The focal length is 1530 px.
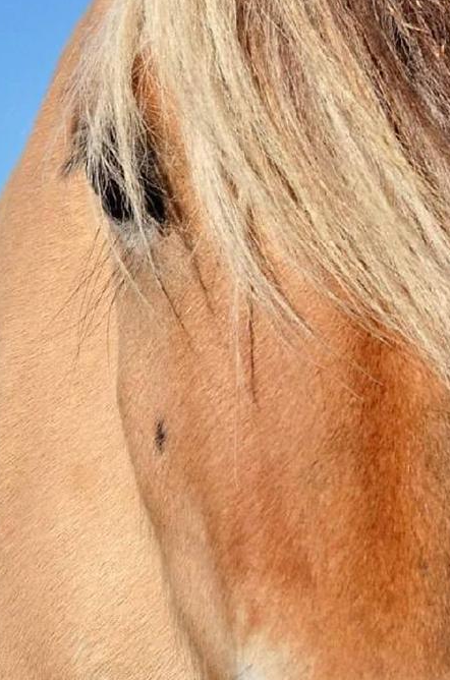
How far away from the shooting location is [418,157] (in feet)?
6.89

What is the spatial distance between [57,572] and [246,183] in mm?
1310

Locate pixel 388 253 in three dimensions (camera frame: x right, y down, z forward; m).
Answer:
(0.22, -0.12, 2.07)

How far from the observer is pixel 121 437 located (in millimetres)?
3097

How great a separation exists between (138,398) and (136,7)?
665mm

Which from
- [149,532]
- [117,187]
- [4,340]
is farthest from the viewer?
[4,340]

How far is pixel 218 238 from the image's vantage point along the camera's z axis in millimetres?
2263

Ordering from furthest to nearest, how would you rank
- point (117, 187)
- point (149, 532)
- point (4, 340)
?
point (4, 340), point (149, 532), point (117, 187)

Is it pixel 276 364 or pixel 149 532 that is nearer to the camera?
pixel 276 364

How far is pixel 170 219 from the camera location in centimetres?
242

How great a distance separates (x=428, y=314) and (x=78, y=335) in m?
1.33

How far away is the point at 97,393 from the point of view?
3198 mm

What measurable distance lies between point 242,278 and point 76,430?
1.13 meters

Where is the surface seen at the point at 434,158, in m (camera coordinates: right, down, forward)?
(0.29, -0.25, 2.09)

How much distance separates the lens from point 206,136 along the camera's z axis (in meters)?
2.24

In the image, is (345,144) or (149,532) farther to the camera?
(149,532)

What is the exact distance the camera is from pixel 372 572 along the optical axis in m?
1.91

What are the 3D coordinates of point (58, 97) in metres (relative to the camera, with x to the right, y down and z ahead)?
(-0.40, -0.58, 3.64)

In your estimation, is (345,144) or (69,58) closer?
(345,144)

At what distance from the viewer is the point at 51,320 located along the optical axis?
3415mm

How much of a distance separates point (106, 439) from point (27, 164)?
1067 millimetres

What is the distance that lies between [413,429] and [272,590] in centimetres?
28

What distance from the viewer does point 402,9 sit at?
2.16 m
